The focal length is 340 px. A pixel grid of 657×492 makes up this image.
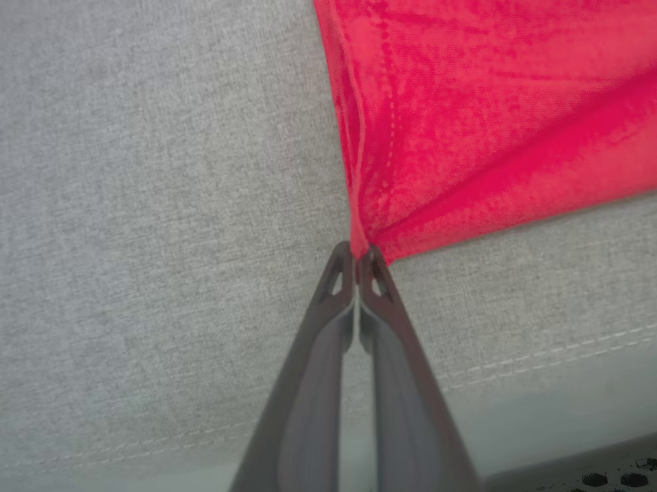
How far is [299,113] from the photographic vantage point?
12.3 centimetres

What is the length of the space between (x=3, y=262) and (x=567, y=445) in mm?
233

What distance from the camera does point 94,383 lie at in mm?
133

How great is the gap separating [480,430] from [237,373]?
97 millimetres

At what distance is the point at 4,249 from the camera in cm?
13.4

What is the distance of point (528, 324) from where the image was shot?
0.120m

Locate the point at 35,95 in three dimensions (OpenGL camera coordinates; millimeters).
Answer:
(-122, 63, -138)

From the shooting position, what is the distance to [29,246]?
13.3cm

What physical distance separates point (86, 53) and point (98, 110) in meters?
0.027

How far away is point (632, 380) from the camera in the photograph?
0.397ft

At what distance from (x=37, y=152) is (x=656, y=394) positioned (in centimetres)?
26.5

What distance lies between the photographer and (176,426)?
0.137m

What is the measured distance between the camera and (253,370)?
0.129 metres

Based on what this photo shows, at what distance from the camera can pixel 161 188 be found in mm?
127

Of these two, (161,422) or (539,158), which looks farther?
(161,422)

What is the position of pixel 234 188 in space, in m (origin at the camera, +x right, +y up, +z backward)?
(-0.034, 0.021, -0.124)

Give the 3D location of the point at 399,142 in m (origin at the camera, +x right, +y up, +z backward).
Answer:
(0.026, 0.037, -0.118)

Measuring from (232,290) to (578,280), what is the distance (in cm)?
12.7

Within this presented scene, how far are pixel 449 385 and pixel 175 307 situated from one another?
10.7 centimetres
